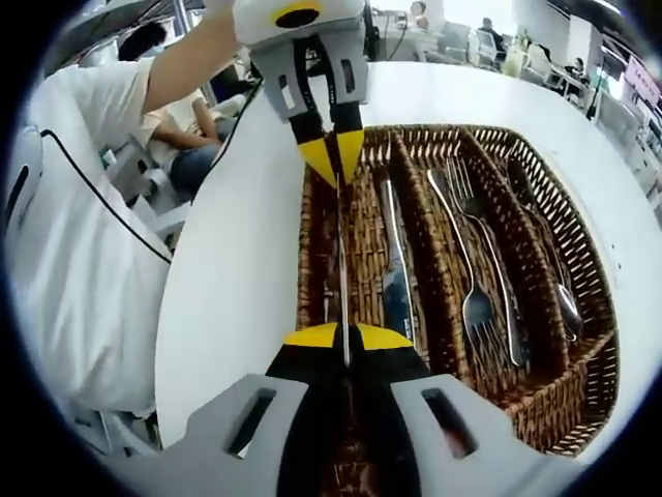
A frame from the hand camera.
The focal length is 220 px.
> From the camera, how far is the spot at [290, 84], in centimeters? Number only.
13.1
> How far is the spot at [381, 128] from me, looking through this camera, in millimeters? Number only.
223
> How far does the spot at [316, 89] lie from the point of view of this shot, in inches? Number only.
17.5
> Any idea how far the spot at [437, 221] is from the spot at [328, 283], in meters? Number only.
0.121
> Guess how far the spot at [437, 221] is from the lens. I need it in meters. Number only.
0.204
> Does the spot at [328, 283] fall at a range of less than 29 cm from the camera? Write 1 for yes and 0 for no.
1
